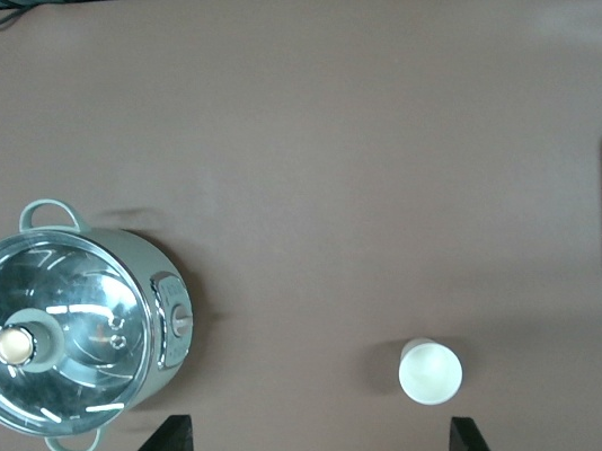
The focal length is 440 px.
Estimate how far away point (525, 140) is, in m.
0.600
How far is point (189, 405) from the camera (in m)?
0.639
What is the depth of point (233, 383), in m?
0.635
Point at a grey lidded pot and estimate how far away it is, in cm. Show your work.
Pixel: (74, 333)
Edges: (17, 429), (124, 231)
Size in the image = √((124 - 17)² + (429 - 231)²) = 225 px
Physical size ≈ 26.8 cm
Depth = focal length · physical size / size in the image = 440 · 26.8 / 225 = 52.4 cm
